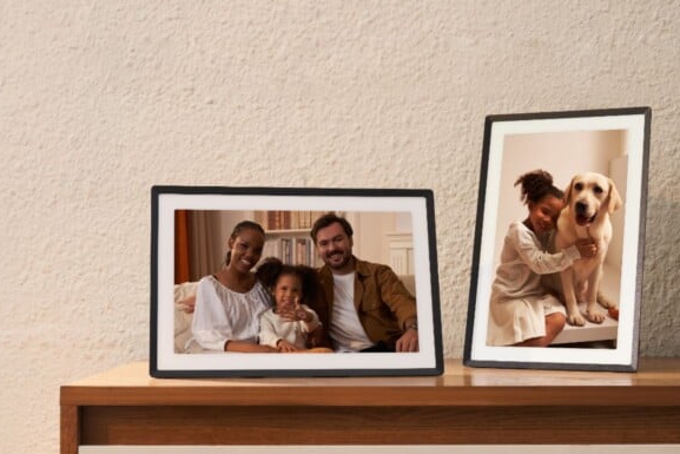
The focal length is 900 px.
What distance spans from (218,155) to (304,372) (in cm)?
40

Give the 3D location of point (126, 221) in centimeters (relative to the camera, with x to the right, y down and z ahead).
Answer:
(-30, -1, 127)

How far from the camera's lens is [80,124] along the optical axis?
4.19ft

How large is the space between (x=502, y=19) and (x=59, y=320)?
2.46 feet

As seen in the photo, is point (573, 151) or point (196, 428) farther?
point (573, 151)

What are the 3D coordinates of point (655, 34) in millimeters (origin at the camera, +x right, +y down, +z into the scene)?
(447, -272, 1254)

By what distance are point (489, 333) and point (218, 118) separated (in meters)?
0.49

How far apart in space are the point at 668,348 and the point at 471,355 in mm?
338

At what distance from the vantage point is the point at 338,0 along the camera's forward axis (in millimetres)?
1271

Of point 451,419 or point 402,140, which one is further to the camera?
point 402,140

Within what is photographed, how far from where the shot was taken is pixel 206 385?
92cm

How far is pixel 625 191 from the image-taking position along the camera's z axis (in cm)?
106

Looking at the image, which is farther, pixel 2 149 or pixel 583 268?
pixel 2 149

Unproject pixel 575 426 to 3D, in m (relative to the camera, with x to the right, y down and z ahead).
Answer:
(0.24, 0.20, 0.90)

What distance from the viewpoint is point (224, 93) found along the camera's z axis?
1272 mm

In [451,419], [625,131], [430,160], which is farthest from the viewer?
[430,160]

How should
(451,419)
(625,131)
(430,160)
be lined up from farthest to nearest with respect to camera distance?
(430,160) > (625,131) > (451,419)

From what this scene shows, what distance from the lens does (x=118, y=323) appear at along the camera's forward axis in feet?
4.15

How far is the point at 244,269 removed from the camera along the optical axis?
103cm

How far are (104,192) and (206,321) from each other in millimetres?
351

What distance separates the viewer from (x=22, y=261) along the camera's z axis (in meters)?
1.28

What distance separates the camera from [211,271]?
103cm

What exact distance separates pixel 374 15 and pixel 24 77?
50cm
